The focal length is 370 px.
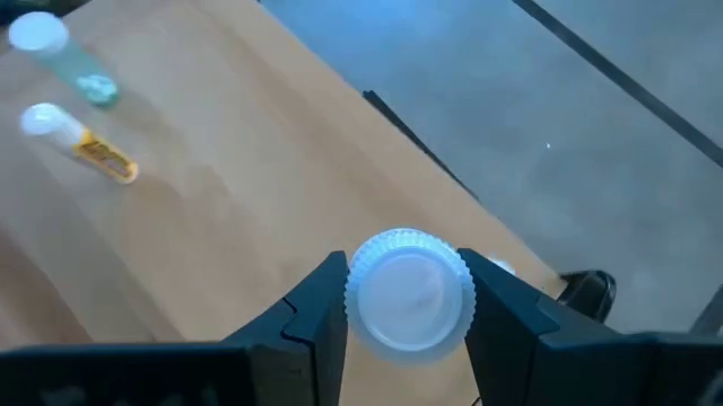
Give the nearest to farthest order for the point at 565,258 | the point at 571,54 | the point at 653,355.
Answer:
the point at 653,355 < the point at 565,258 < the point at 571,54

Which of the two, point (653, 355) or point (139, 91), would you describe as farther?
point (139, 91)

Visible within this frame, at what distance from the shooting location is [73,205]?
23.7cm

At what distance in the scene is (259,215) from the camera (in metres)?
0.247

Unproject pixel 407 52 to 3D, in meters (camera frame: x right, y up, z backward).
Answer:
(0.151, 0.608, -1.461)

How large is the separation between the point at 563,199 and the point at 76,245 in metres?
1.416

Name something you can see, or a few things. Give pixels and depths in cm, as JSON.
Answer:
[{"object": "white-capped bottle", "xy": [409, 296], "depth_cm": 8.7}]

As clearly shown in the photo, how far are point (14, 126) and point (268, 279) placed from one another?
208 mm

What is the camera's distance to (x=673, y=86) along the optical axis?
1.527m

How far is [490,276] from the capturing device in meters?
0.086

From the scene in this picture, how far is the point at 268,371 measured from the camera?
1.66 inches

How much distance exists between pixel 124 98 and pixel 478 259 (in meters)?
0.281

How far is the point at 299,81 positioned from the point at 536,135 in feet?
4.347

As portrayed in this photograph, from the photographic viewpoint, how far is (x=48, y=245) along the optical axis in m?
0.229

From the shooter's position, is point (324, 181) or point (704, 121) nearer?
point (324, 181)

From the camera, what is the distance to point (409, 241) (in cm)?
8.9

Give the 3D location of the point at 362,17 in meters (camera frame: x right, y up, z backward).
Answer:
(-0.030, 0.753, -1.468)

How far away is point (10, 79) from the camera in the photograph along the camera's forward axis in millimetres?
260
